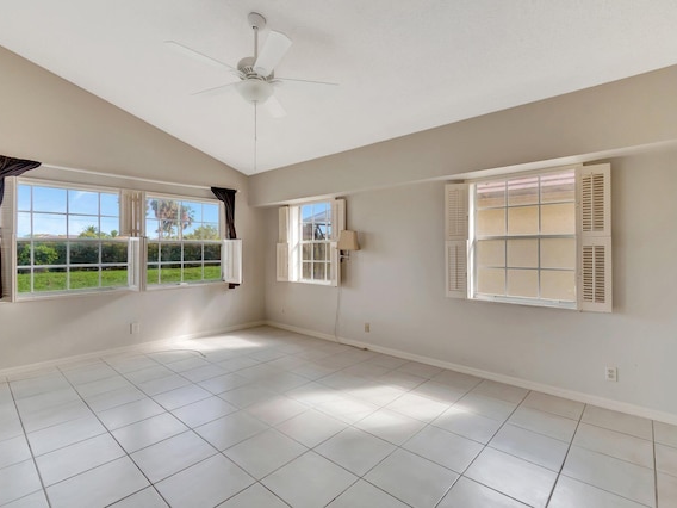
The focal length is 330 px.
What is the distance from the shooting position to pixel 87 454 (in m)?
2.26

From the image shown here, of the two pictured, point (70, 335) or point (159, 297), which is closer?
point (70, 335)

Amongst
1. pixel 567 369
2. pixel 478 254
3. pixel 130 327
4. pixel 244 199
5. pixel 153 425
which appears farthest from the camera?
pixel 244 199

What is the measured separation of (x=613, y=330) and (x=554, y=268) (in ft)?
2.35

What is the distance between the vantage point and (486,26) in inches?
96.1

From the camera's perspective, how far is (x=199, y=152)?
526cm

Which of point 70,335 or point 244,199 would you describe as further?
point 244,199

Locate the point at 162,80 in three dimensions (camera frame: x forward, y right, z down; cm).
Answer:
(368, -196, -193)

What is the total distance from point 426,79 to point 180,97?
9.35ft

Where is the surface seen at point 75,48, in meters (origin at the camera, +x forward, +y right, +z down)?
(3.43, -2.74, -2.14)

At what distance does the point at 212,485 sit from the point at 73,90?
4724 millimetres

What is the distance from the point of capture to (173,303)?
16.5 feet

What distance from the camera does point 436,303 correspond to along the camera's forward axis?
401 cm

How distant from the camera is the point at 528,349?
11.1 feet

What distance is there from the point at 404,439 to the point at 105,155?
189 inches

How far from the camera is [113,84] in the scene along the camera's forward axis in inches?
154

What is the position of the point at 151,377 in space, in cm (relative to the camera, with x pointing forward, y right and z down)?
(366, -207, 137)

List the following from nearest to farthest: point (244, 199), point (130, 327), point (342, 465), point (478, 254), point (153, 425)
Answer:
point (342, 465)
point (153, 425)
point (478, 254)
point (130, 327)
point (244, 199)

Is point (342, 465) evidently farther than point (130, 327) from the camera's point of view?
No

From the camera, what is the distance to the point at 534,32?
2426mm

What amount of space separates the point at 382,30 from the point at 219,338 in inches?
183

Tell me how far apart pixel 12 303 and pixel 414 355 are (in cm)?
470

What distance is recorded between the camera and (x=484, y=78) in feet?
9.70
